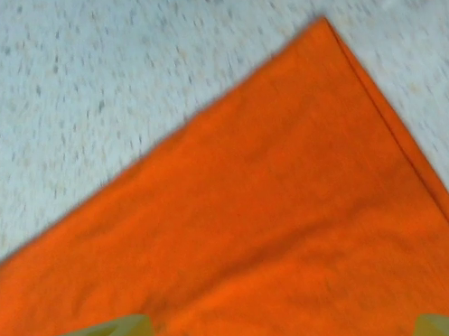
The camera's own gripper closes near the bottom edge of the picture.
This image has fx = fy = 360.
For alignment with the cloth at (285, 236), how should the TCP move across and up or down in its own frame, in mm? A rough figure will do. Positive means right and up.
(3, -49)
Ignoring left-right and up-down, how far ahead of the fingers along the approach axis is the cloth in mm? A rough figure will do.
126
